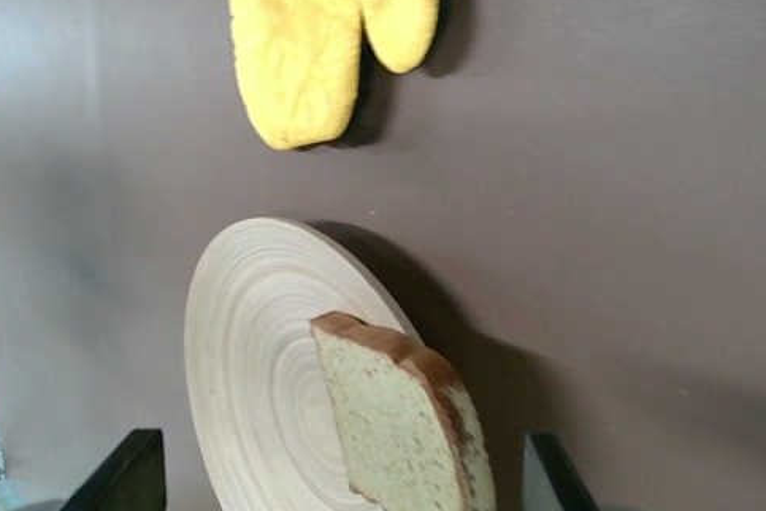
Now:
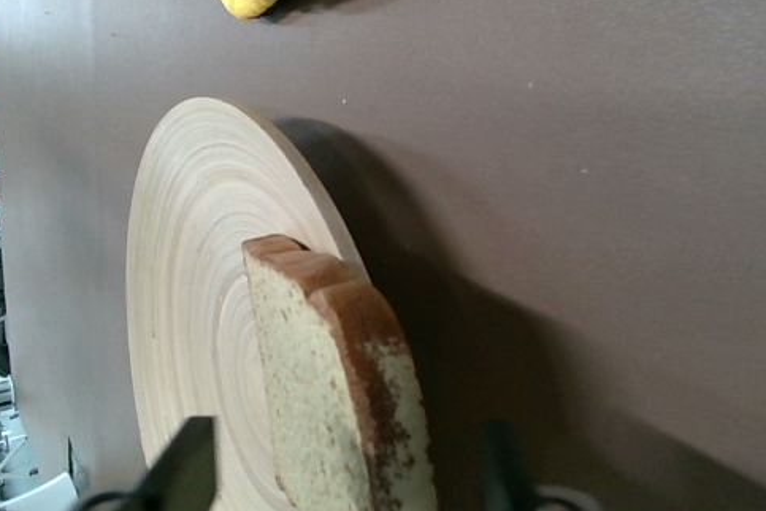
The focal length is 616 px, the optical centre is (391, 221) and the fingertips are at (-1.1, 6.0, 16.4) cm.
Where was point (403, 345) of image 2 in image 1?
[461, 385]
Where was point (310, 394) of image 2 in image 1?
[397, 422]
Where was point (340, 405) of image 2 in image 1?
[428, 426]
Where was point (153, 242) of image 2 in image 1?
[209, 319]
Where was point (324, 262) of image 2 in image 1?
[395, 337]
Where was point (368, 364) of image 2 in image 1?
[446, 400]
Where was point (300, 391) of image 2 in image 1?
[385, 421]
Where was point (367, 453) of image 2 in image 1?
[452, 451]
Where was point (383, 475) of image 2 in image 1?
[463, 462]
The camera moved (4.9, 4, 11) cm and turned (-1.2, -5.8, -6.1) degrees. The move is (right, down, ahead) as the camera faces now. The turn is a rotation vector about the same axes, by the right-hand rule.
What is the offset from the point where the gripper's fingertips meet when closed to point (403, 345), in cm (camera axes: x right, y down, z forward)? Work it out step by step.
Match in image 1: (461, 385)
Lens distortion: small
Without the rotation = (461, 385) rotated by (1.2, 5.8, 6.1) degrees = (507, 384)
Shift in x = 507 - 403 = 104 px
Pixels from centre = 507 - 391 = 116 px
Depth = (focal length · move right - pixels from centre · move ahead) / shift = (616 · 4.9 - 116 · 11) / 104 = (3018.4 - 1276) / 104 = 1742.4 / 104 = 16.8 cm
Right of the camera = (x - centre x) · depth / focal length = (403 - 391) · 16.8 / 616 = 0.3 cm
Down from the camera = (y - centre y) · depth / focal length = (345 - 221) · 16.8 / 616 = 3.4 cm
From the fingertips = (right, down, depth) - fingertips = (0.3, 3.4, 16.8) - (-1.1, 6.0, 16.4) = (1.4, -2.6, 0.4) cm
If I closed now, would that point be between the fingertips? no
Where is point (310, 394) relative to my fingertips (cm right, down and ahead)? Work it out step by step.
Match in image 1: (397, 422)
Lens distortion: small
Without the rotation = (397, 422) rotated by (1.2, 5.8, 6.1) degrees = (439, 411)
Shift in x = 439 - 310 = 129 px
Pixels from centre = 439 - 391 = 48 px
Depth = (focal length · move right - pixels from centre · move ahead) / shift = (616 · 4.9 - 48 · 11) / 129 = (3018.4 - 528) / 129 = 2490.4 / 129 = 19.3 cm
Right of the camera = (x - centre x) · depth / focal length = (310 - 391) · 19.3 / 616 = -2.5 cm
Down from the camera = (y - centre y) · depth / focal length = (394 - 221) · 19.3 / 616 = 5.4 cm
From the fingertips = (right, down, depth) - fingertips = (-2.5, 5.4, 19.3) - (-1.1, 6.0, 16.4) = (-1.4, -0.6, 2.9) cm
If I closed now, would that point be between the fingertips? no
